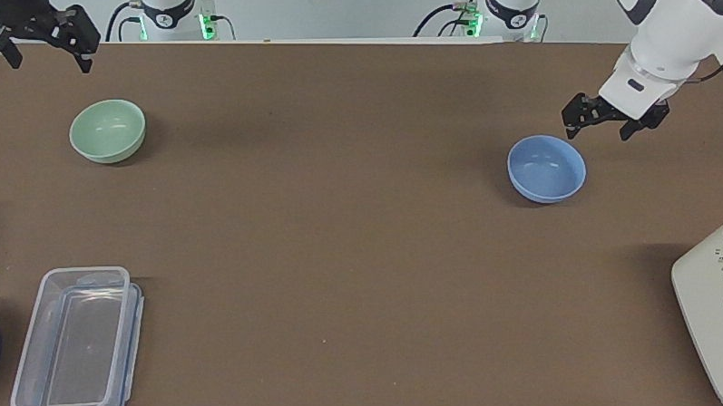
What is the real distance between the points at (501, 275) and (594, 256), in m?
0.168
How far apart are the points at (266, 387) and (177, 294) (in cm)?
20.9
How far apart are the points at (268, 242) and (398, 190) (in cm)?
25.6
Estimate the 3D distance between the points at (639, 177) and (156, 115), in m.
0.948
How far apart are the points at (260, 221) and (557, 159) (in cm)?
56.1
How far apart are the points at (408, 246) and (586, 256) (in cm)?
30.4
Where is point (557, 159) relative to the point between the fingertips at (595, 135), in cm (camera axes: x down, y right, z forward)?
4.3, -2.1, 11.1
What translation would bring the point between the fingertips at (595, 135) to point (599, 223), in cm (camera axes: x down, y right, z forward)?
15.5, 3.4, 6.0
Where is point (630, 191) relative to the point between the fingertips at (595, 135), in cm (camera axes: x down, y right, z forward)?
10.2, 11.3, 10.4
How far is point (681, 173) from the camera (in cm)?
106.6
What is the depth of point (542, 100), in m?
1.154
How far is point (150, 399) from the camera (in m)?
0.813
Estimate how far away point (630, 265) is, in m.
0.948
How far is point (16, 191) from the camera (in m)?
1.012
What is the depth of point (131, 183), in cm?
102.4
